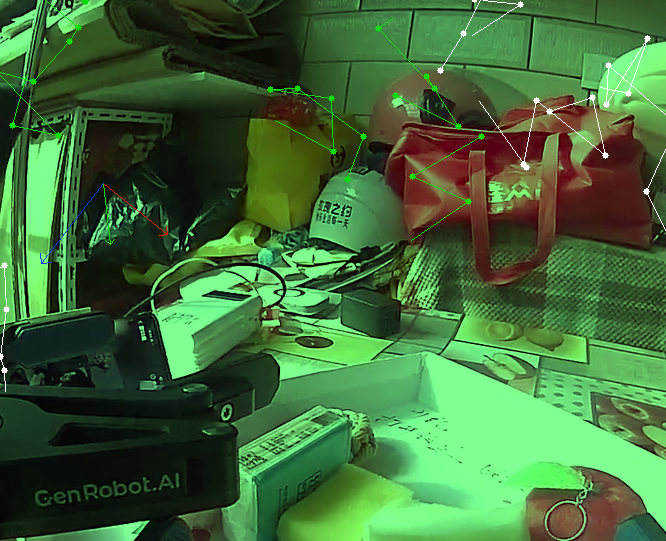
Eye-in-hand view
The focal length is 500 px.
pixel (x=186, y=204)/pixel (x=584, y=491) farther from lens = pixel (x=186, y=204)
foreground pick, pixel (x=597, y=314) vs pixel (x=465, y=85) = pixel (x=597, y=314)
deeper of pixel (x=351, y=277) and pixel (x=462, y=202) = pixel (x=351, y=277)
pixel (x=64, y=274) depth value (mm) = 1020
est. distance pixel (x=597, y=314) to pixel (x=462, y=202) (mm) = 262
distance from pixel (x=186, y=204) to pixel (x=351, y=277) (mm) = 443
